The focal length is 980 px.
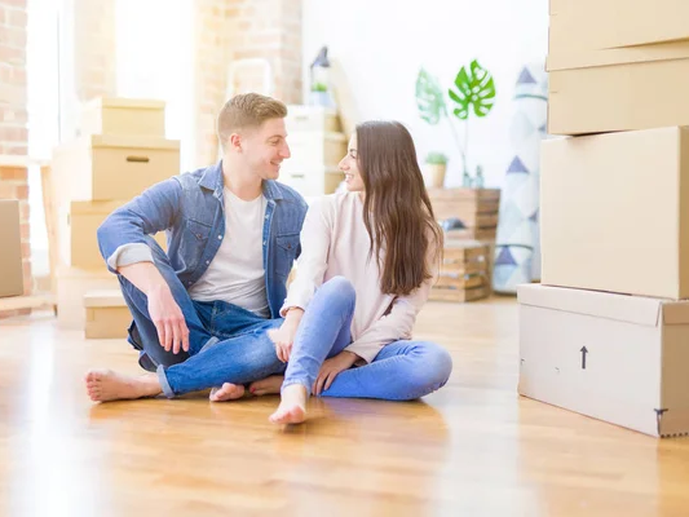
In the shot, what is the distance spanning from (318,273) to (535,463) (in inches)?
28.2

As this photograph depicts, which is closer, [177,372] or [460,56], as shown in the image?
[177,372]

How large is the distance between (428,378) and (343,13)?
396 centimetres

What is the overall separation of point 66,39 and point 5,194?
106cm

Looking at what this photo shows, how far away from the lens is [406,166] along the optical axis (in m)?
2.32

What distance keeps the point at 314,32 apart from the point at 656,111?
4.09m

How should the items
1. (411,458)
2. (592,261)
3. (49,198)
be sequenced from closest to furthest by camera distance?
1. (411,458)
2. (592,261)
3. (49,198)

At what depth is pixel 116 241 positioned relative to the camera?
217 centimetres

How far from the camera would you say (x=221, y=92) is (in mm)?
5813

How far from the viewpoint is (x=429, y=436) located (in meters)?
1.94

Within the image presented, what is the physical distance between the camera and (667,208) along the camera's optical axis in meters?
1.94

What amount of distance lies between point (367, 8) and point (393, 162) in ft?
11.7

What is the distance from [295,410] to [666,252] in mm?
794

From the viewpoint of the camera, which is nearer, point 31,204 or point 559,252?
point 559,252

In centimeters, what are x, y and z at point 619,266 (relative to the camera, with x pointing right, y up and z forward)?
(58, -2, 206)

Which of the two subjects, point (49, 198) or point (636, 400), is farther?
point (49, 198)

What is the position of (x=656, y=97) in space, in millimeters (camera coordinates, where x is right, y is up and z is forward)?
(636, 328, 2005)

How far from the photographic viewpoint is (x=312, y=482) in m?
1.59

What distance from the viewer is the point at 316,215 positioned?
2289mm

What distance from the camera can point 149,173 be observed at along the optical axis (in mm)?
3842

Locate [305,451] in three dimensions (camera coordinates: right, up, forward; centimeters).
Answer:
(-7, -35, 180)

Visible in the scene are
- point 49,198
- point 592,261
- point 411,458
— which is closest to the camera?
point 411,458

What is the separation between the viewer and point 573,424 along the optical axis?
80.5 inches
